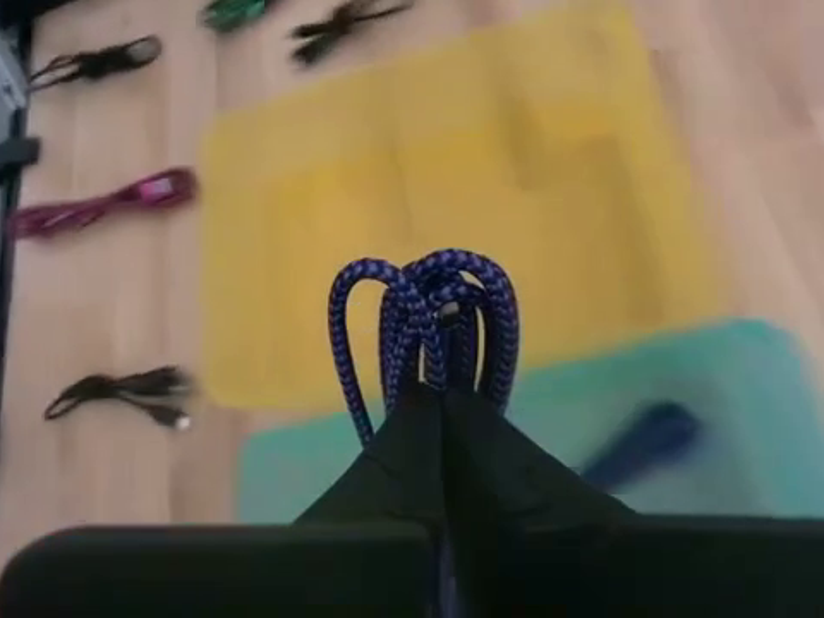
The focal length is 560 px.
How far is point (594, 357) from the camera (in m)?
0.30
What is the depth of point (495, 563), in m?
0.07
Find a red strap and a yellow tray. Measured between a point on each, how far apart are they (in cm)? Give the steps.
Red strap: at (165, 189), depth ≈ 41.0 cm
Yellow tray: at (488, 146), depth ≈ 35.9 cm
Offset across the image ≈ 22.9 cm
Depth offset = 41.0 - 35.9 = 5.1 cm
Total distance = √(offset across the image² + depth offset²) = √(22.9² + 5.1²) = 23.5 cm
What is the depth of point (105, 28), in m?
0.51
